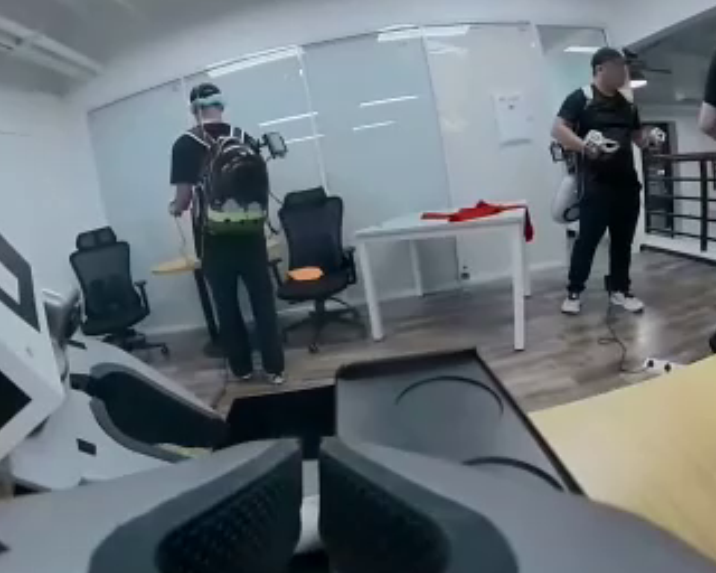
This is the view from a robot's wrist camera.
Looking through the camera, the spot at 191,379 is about 6.9 ft away.
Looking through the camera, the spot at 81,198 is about 8.5 ft away.
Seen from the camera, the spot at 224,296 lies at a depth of 6.0 ft.
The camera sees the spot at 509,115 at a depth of 9.3 ft.
